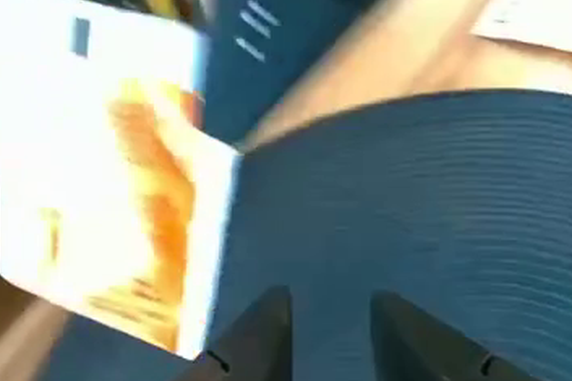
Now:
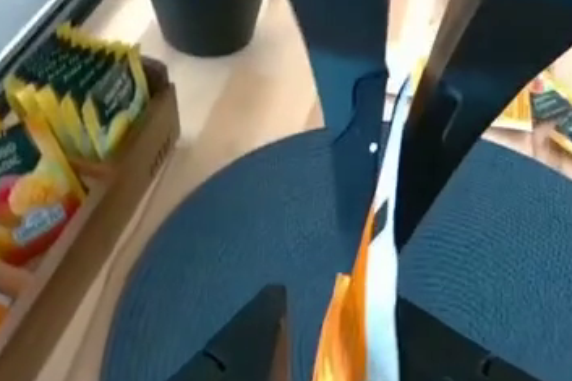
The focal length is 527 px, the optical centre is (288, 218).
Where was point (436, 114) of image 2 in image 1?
moved
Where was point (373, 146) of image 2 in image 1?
moved
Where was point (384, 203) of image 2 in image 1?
moved
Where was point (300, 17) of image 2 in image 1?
moved
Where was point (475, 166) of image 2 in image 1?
out of view
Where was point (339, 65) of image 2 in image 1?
moved
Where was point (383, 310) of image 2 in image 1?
moved
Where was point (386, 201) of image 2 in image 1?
moved
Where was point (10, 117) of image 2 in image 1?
out of view
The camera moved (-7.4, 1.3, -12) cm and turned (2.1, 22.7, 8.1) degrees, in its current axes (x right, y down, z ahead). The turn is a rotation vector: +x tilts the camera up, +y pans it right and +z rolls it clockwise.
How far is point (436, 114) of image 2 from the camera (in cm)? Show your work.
Match in image 1: it moved, so can't triangulate
Depth: about 11.2 cm
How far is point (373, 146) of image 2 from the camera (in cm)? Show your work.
Match in image 1: it moved, so can't triangulate
Depth: about 12.0 cm
